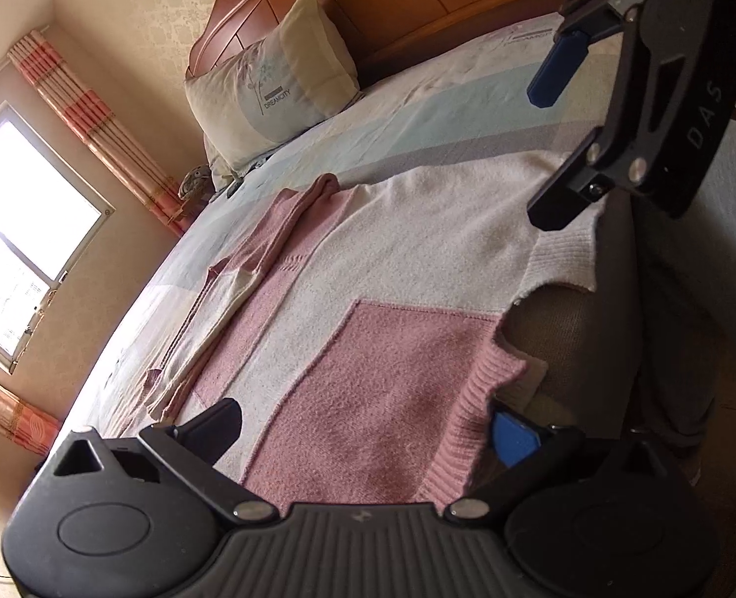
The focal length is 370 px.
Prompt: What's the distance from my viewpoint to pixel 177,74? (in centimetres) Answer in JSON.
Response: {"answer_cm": 156.2}

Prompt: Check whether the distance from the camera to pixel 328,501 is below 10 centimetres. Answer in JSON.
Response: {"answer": false}

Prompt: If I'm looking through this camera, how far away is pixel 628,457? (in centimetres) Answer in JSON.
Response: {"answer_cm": 6.7}

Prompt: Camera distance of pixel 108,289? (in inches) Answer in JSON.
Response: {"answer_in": 80.3}

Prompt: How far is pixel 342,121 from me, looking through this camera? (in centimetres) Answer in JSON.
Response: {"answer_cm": 73.6}

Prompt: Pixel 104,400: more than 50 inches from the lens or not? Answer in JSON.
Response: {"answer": false}

